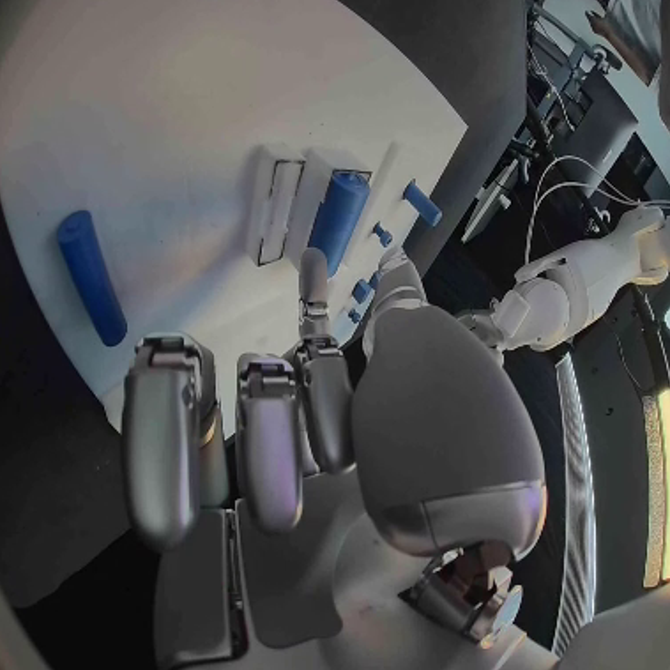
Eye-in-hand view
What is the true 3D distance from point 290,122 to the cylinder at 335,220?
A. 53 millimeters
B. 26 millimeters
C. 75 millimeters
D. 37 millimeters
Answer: A.
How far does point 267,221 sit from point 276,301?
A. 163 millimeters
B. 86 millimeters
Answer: B.
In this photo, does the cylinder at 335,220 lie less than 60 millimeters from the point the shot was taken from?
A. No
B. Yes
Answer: A.
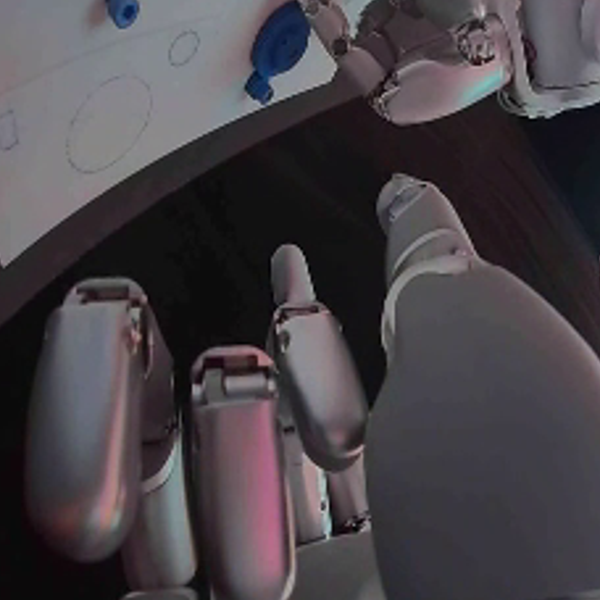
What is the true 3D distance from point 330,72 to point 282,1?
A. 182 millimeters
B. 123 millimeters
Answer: A.
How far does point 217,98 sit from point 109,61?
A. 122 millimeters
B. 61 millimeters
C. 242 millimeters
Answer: A.
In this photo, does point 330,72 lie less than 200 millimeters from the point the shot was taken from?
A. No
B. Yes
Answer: A.
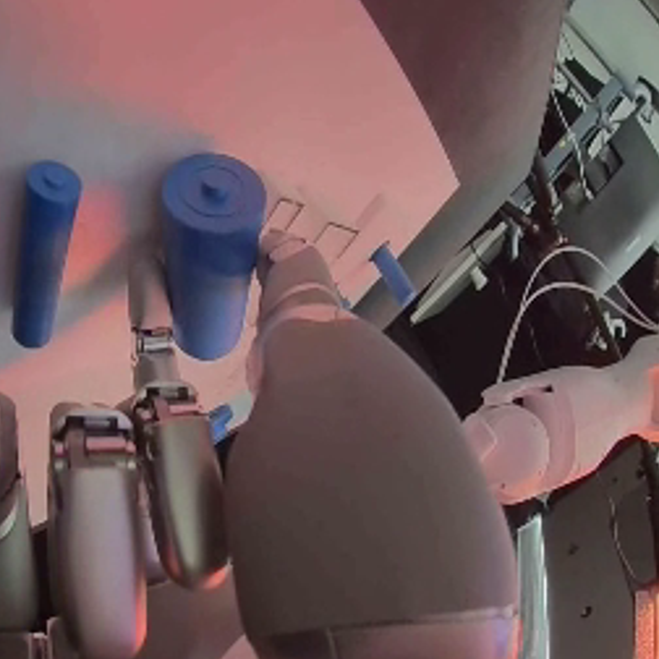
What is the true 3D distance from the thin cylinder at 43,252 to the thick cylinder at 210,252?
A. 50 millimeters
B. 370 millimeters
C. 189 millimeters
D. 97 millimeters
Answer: A.
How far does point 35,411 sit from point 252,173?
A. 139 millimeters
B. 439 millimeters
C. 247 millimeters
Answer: A.
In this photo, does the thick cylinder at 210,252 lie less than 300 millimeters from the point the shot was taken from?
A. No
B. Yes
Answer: B.
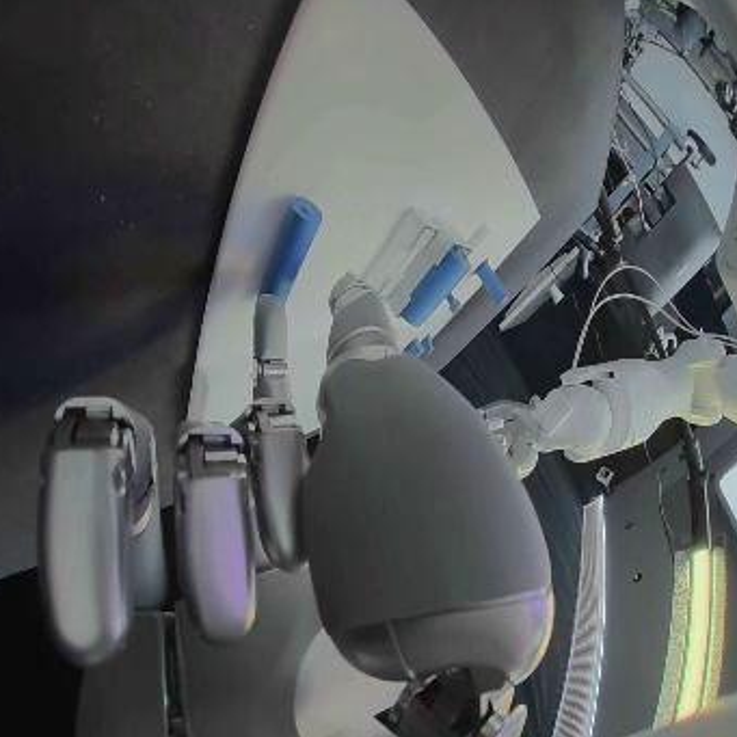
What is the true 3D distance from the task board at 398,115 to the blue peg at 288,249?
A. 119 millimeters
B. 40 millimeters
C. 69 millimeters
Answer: C.
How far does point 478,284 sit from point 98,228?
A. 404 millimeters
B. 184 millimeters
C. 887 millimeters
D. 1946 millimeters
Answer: A.
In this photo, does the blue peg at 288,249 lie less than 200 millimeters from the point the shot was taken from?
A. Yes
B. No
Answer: A.
